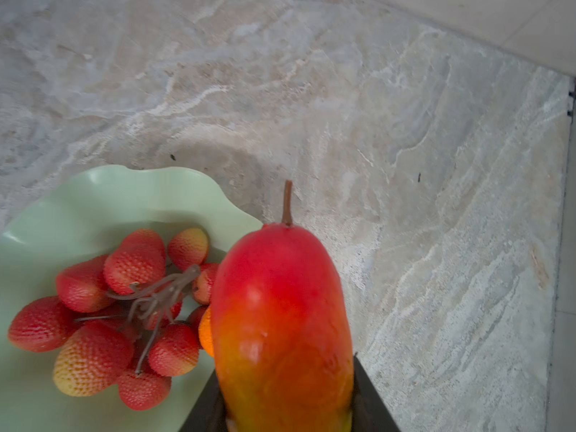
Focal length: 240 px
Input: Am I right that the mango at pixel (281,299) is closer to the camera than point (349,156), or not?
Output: yes
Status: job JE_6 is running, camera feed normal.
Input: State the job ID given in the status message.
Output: JE_6
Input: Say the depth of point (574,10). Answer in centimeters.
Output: 29.9 centimetres
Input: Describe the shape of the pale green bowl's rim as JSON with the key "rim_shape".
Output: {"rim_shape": "wavy, scalloped"}
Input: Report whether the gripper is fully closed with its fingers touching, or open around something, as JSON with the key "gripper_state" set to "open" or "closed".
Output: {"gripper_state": "open"}
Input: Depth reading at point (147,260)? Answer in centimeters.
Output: 17.9 centimetres
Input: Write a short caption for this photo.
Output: Colorful fruit above a marbled surface
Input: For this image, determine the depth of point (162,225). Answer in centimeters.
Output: 23.0 centimetres
